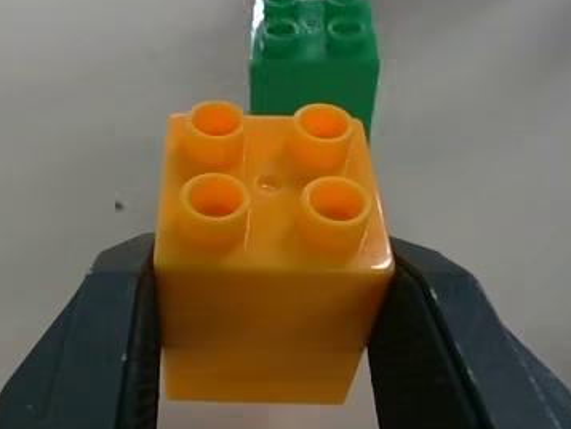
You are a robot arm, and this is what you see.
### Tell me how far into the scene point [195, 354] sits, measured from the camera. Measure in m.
0.098 metres

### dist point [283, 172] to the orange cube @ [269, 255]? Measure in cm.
1.6 centimetres

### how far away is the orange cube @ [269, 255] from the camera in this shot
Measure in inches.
3.4 inches

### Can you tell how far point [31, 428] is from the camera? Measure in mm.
60 millimetres

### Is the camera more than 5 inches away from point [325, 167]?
no

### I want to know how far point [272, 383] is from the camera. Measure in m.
0.103 metres

